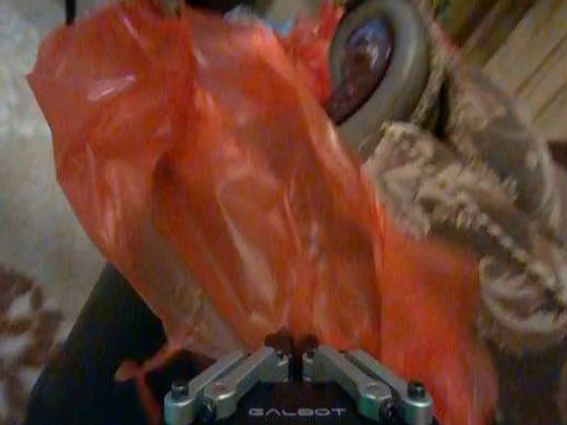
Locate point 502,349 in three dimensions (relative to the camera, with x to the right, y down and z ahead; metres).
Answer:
(0.339, 0.160, 0.557)

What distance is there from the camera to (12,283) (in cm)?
41.4

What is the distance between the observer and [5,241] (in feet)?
1.44

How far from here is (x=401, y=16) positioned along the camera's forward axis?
899 millimetres

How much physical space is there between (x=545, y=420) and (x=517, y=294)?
138 mm

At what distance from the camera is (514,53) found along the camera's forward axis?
2.18 metres

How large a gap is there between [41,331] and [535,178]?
0.94m

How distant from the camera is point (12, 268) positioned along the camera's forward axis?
0.42 meters

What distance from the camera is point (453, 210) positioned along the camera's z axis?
660 millimetres

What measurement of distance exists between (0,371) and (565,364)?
721mm

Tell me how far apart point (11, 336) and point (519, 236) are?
0.75 meters

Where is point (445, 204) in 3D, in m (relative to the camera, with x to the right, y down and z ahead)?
(0.299, -0.011, 0.671)

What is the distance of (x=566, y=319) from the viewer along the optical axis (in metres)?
0.53

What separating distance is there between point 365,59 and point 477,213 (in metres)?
0.43

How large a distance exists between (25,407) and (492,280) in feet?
2.18

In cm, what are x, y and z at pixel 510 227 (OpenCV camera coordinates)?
(39.0, 2.0, 62.5)

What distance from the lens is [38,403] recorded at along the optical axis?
348 mm

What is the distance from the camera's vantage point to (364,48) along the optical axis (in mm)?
938
